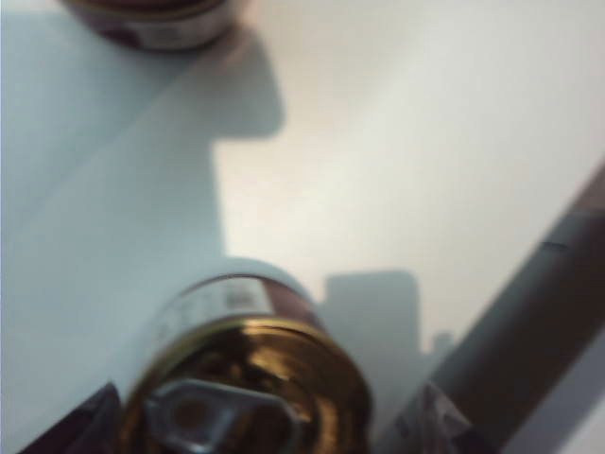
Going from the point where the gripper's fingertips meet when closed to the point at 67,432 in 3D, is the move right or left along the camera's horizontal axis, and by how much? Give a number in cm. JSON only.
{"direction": "left", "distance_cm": 3.6}

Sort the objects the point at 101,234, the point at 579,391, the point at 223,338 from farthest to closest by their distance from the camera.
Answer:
the point at 579,391, the point at 101,234, the point at 223,338

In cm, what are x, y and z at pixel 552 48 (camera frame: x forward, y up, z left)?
(13.1, 5.5, -7.4)

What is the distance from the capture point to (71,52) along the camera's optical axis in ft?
0.335

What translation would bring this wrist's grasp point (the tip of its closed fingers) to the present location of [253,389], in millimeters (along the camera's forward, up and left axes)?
(-4, 4, 3)

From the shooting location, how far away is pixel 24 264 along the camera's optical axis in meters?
0.108

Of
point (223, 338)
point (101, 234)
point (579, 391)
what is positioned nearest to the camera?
point (223, 338)

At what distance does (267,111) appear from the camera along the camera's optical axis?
115 millimetres

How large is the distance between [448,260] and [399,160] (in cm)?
3.6

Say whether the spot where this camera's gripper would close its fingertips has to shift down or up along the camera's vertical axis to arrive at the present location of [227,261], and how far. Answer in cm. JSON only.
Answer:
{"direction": "up", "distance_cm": 2.9}

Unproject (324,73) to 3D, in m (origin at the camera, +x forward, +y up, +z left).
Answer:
(0.117, 0.042, -0.004)

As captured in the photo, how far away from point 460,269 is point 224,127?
0.084m

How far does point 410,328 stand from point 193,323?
7.4 centimetres

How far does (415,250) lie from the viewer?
0.132m

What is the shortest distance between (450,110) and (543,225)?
0.166 feet

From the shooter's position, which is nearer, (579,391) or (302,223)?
(302,223)

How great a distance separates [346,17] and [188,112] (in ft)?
0.161

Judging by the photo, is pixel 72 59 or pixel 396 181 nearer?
pixel 72 59

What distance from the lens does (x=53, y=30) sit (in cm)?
10.1

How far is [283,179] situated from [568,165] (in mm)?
93

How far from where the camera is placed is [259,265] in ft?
0.399

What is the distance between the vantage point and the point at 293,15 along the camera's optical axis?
4.42 inches

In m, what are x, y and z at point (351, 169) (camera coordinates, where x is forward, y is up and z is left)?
(0.123, 0.017, -0.012)

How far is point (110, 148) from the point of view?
108 millimetres

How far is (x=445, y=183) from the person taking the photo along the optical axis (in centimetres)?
13.1

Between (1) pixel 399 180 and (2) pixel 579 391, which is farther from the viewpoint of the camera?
(2) pixel 579 391

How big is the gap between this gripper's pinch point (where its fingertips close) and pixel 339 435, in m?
0.018
